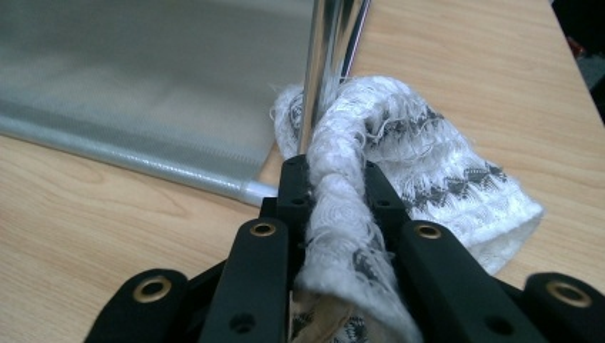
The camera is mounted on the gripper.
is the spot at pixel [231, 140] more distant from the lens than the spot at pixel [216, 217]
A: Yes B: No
A
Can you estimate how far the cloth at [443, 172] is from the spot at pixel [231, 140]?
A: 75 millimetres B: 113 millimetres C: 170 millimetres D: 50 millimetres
B
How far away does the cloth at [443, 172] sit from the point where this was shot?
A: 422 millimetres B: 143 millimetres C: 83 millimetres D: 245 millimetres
B
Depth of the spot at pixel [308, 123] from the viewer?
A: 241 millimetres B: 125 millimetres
B
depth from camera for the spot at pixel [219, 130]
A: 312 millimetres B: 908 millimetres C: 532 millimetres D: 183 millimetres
D
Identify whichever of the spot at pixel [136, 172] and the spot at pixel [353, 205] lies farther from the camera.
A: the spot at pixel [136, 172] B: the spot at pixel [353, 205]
A
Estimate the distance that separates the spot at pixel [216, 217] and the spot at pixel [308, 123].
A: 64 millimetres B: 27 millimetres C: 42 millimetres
A
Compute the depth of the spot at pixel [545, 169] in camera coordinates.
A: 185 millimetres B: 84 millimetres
A
